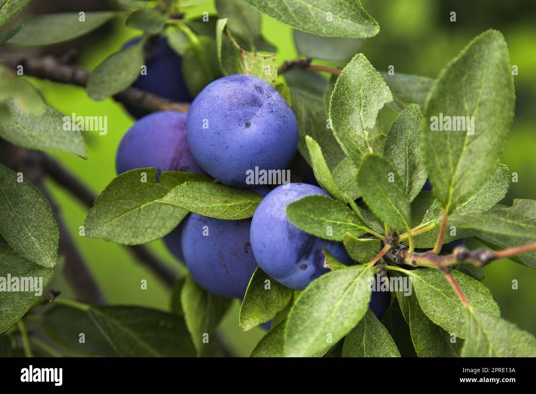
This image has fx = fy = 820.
Q1. Determine the distance from the ripe blue plum seen at [241, 129] to the green leaf seen at [461, 101]. [mm]
A1. 73

Q2. Determine the distance from the cluster of plums seen at [227, 158] to the spot at pixel [457, 116]. [mm]
A2. 77

Q3. Determine the distance from the spot at pixel [372, 165] to the spot at pixel [354, 20]. [mm]
A3. 60

Q4. How far does the camera sit from the ripe blue plum seen at [241, 129] (mm)?
A4. 269

